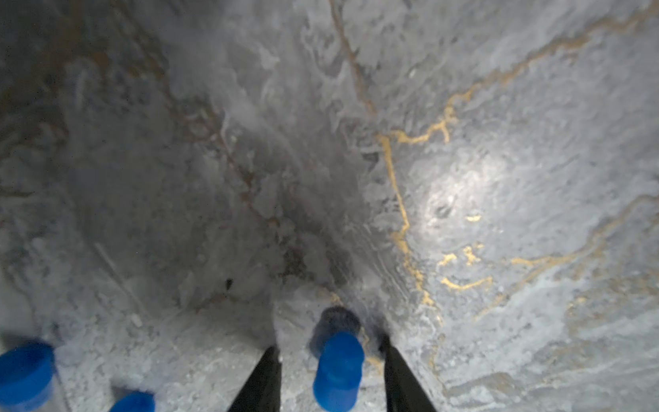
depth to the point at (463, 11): 2.2 inches
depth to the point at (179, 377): 4.4 inches
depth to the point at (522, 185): 2.8 inches
